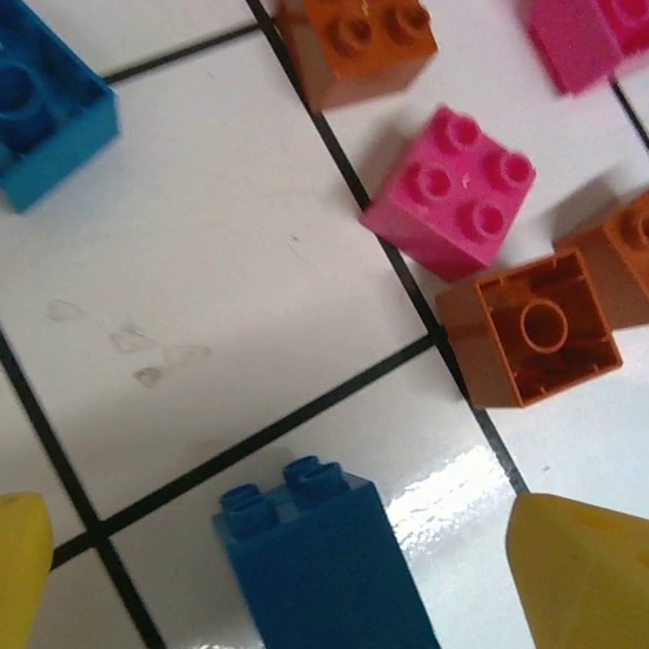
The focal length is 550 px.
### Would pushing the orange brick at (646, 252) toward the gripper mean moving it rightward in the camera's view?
no

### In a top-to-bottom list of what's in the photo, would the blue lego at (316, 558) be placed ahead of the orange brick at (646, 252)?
no

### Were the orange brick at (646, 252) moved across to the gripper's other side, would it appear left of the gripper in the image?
yes

